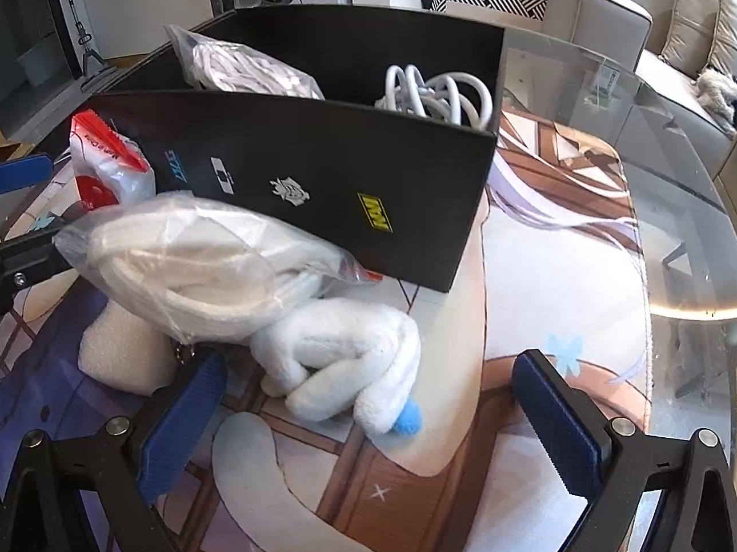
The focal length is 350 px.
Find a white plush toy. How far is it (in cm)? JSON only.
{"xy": [360, 348], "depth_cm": 9.4}
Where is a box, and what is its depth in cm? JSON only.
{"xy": [385, 186], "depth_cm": 10.5}
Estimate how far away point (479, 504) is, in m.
0.089
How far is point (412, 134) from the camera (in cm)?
8.7
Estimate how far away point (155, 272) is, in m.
0.065
